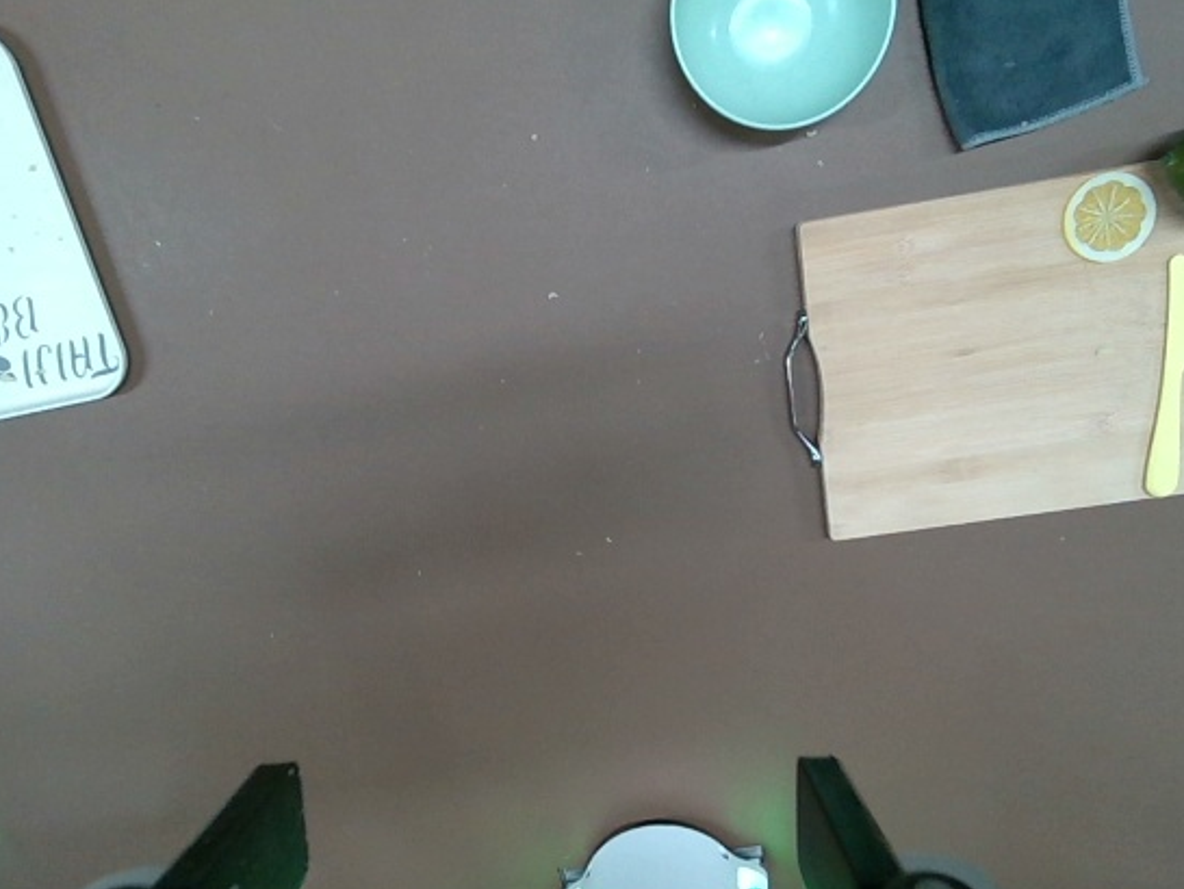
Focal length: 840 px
> i wonder if the lemon slice is wider than 8cm
Return JSON.
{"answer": false}
> Quick one: depth of the yellow knife? [cm] Return JSON.
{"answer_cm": 57.1}
